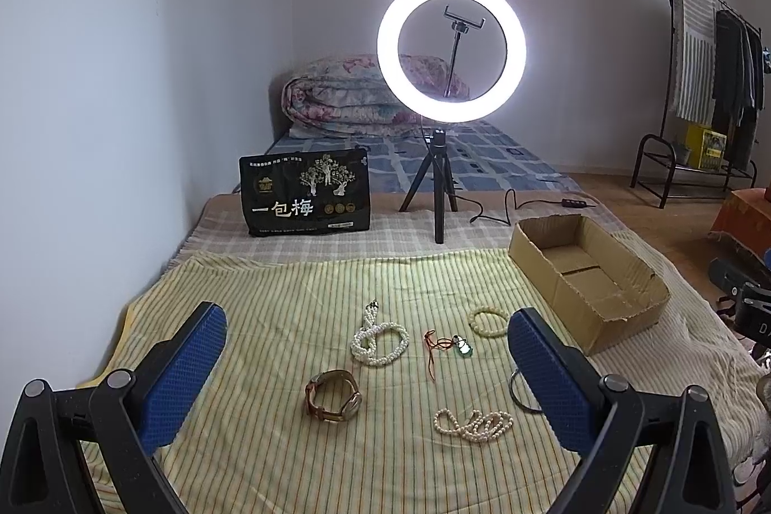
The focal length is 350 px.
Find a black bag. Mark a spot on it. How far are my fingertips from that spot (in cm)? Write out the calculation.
Where the fingertips would meet: pixel (362, 300), depth ≈ 13.1 cm
Black bag: pixel (298, 191), depth ≈ 62.0 cm
Ahead = object depth − fingertip depth = 62.0 − 13.1 = 48.9 cm
Right of the fingertips ≈ -11.7 cm
Down from the fingertips ≈ -6.9 cm
Total distance = √(ahead² + right² + down²) = √(48.9² + (-11.7)² + (-6.9)²) = 50.8 cm
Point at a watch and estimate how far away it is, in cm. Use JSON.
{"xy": [323, 378], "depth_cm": 33.6}
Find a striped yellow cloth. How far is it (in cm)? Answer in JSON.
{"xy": [270, 481], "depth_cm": 23.1}
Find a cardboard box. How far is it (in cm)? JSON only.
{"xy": [606, 295], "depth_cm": 43.8}
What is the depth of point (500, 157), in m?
1.17
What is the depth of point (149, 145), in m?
0.49
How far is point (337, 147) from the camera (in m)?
1.23
